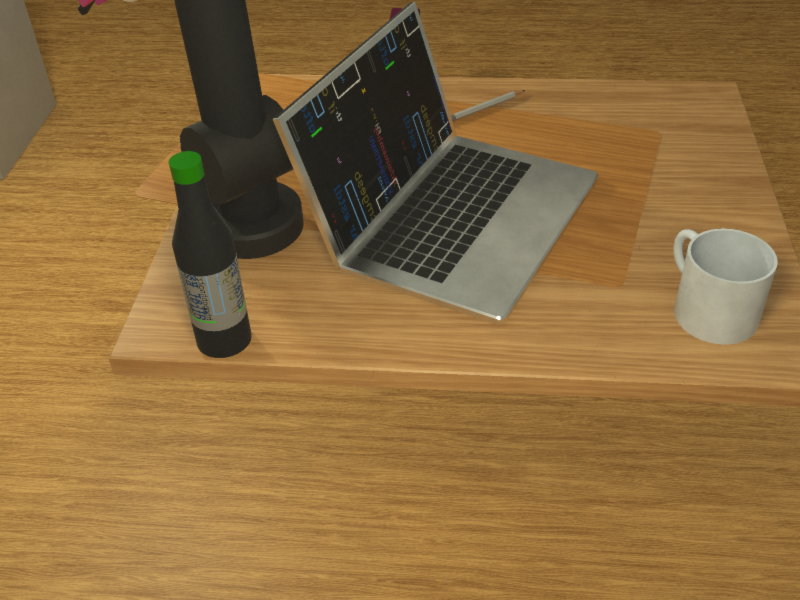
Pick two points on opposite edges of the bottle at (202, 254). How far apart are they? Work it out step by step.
Real size: about 5.8 cm
Edges: (176, 261), (234, 247)
Apparent size = sqrt((234 - 176)^2 + (261 - 247)^2) = 60 px
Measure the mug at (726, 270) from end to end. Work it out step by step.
Real size: about 12.2 cm
Edges: (726, 229), (726, 343)
Apparent size = 343 - 229 = 114 px
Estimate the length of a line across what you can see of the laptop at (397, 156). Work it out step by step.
Real size: about 32.9 cm
Edges: (317, 81), (531, 281)
Apparent size = sqrt((531 - 317)^2 + (281 - 81)^2) = 293 px
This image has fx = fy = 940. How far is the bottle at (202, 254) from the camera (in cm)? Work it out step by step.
Distance from the camera = focal length * real size / apparent size = 940 * 5.8 / 60 = 90.9 cm
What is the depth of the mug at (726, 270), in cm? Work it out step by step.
Distance from the camera = focal length * real size / apparent size = 940 * 12.2 / 114 = 100.6 cm
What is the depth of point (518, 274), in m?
1.065
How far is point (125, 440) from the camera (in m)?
1.937
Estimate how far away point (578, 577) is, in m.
1.669
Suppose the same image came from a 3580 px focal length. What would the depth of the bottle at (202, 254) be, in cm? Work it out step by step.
Distance from the camera = focal length * real size / apparent size = 3580 * 5.8 / 60 = 346.1 cm
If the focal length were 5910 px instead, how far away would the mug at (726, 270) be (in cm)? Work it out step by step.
Distance from the camera = focal length * real size / apparent size = 5910 * 12.2 / 114 = 632.5 cm
